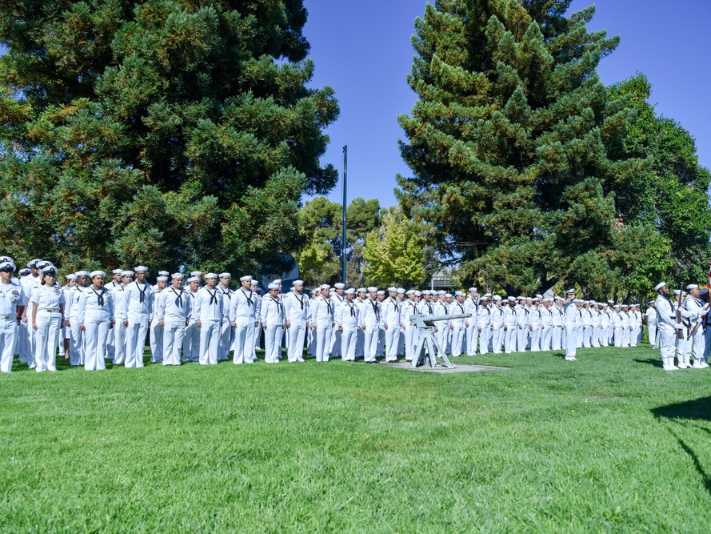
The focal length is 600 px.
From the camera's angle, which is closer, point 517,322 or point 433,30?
point 517,322

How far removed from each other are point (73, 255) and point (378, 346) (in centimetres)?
1034

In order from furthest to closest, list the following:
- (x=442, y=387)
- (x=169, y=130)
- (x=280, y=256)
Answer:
(x=280, y=256)
(x=169, y=130)
(x=442, y=387)

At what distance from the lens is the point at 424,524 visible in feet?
13.9

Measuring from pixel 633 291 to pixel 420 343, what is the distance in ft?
120

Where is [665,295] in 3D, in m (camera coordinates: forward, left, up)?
(16.35, -8.43, -0.79)

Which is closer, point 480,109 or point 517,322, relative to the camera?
point 517,322

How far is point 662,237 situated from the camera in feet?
117

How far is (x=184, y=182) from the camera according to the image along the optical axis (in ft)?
69.1

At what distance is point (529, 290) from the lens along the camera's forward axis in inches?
1127

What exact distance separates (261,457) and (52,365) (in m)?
8.61

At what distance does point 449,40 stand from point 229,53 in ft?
47.9

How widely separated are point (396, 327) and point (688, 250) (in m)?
28.8

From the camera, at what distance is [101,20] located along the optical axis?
65.0 ft

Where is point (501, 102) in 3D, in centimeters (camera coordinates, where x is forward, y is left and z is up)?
(2984, -723, 818)

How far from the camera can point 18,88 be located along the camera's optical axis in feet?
70.4

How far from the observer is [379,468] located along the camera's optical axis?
18.0 feet

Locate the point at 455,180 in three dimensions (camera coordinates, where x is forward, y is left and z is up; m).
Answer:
(30.94, -5.14, 4.44)

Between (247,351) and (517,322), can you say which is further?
(517,322)

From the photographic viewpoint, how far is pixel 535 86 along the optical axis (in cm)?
3025

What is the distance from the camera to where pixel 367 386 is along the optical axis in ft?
36.2

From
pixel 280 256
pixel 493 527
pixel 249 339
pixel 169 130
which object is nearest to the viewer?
pixel 493 527

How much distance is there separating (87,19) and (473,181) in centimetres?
1809
